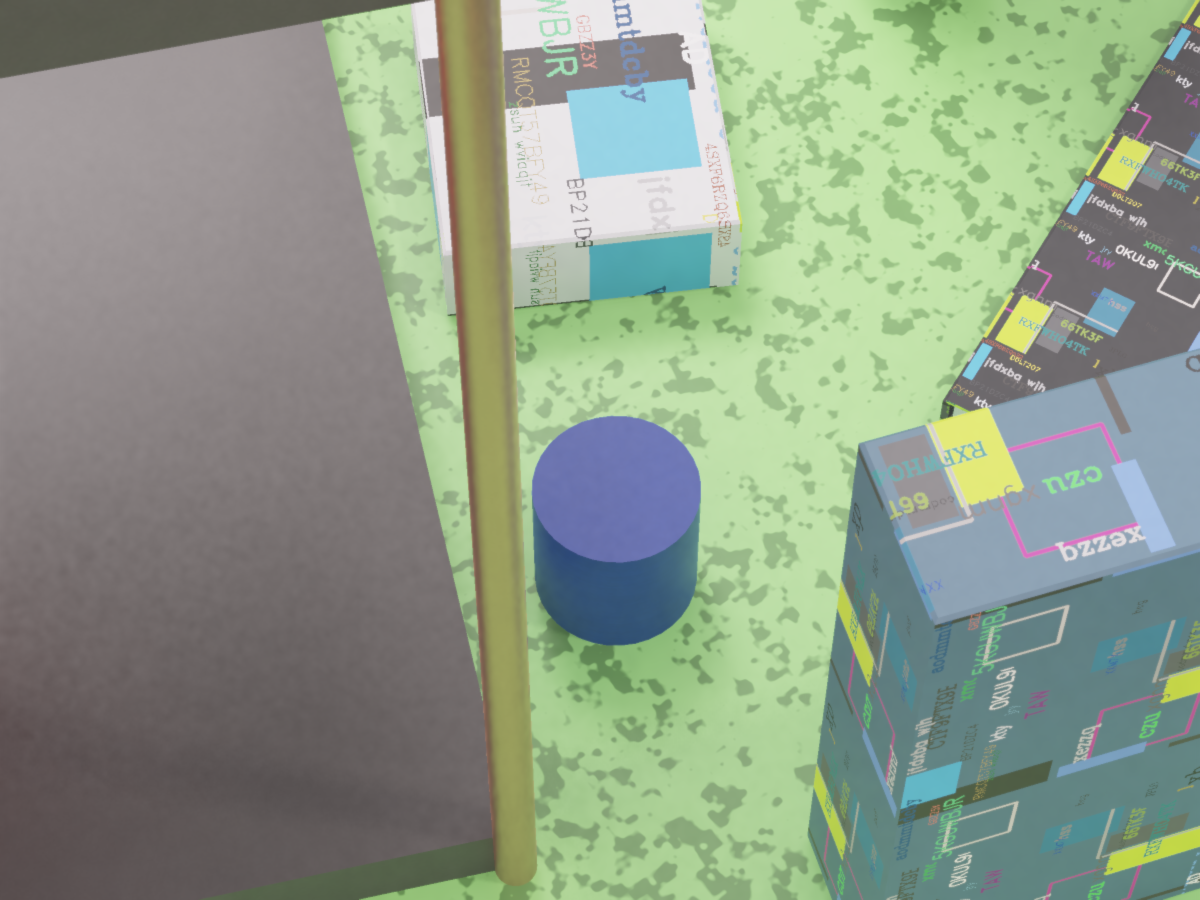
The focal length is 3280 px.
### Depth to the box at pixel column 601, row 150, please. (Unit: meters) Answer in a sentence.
I'd say 0.795 m.

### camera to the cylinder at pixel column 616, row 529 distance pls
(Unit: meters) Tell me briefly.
Roughly 0.727 m.

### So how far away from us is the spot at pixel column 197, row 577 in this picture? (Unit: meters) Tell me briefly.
Depth: 0.746 m.

